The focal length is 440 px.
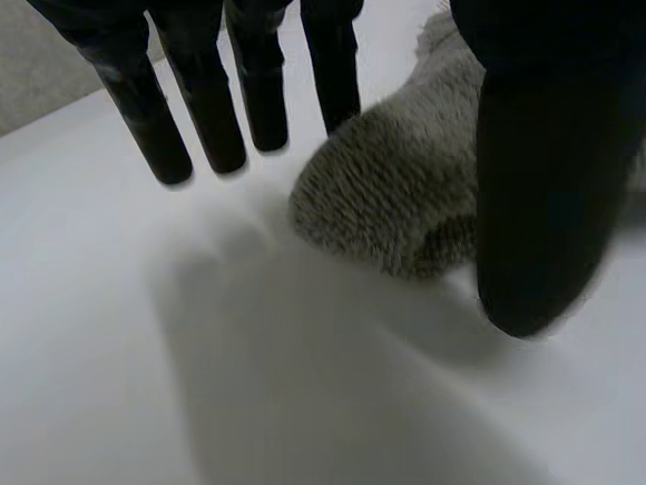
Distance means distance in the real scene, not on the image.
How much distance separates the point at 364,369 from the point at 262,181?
17.0 centimetres

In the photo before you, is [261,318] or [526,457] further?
[261,318]

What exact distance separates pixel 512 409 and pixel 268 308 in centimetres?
12.7

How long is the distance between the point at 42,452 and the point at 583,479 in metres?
0.233

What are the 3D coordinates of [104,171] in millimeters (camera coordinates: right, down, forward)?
(-190, -62, 384)

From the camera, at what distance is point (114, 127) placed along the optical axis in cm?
45.7

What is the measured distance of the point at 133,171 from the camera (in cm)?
37.4

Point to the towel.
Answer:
(390, 201)

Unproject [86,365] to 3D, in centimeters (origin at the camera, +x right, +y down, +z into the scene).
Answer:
(-12.8, 6.6, 23.7)

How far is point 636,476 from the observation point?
14.5cm

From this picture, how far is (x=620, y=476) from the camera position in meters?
0.146

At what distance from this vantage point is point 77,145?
0.444m

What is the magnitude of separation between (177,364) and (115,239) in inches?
5.02

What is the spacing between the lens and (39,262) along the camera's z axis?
306mm

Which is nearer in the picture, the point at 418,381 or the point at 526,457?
the point at 526,457

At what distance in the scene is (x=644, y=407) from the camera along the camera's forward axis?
0.522 ft

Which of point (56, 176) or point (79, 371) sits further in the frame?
point (56, 176)

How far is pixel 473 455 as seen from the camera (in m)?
0.163
